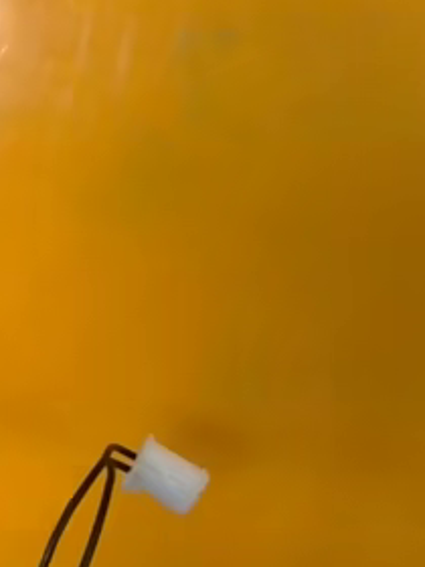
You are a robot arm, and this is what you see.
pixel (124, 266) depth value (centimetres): 9.9
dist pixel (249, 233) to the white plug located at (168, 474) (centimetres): 3.2
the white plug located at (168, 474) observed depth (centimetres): 10.2
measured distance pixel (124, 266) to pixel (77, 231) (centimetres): 0.7
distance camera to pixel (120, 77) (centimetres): 9.4
